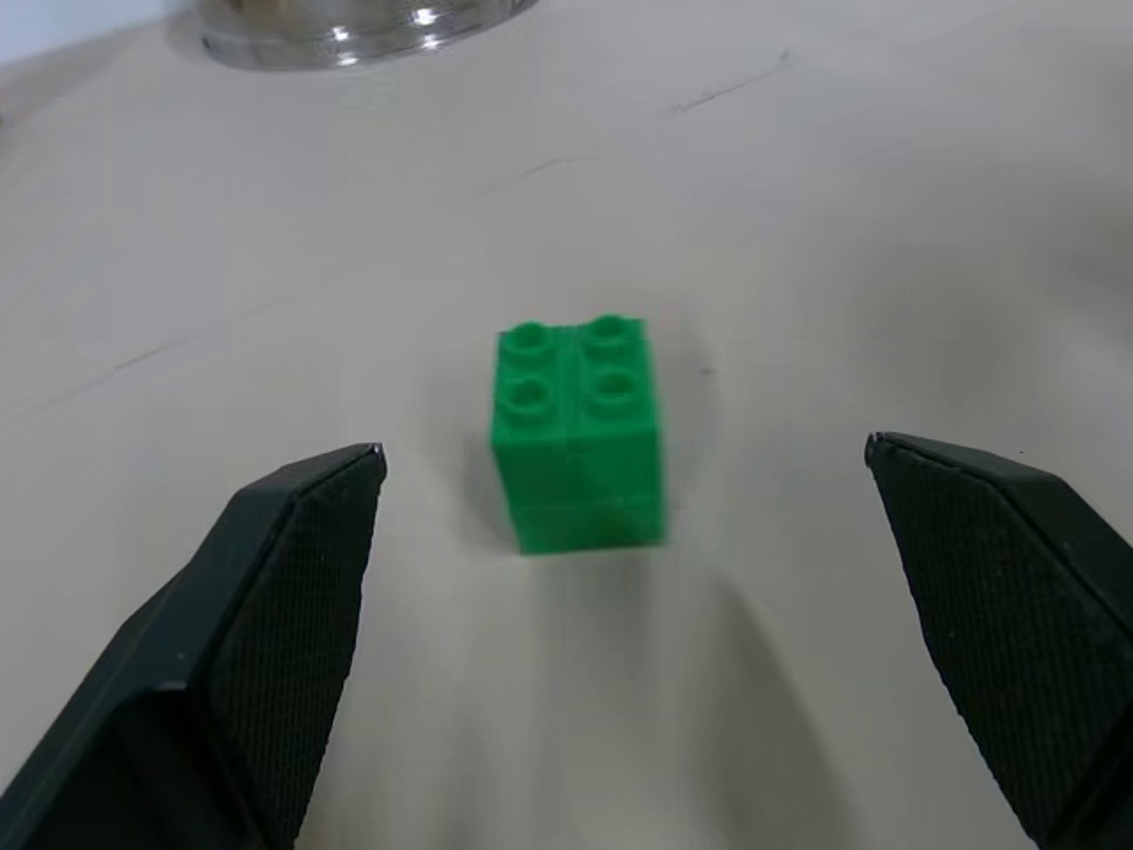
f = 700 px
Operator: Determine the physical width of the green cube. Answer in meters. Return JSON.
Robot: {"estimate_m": 0.030}
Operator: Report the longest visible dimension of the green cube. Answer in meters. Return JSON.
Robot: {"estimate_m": 0.047}
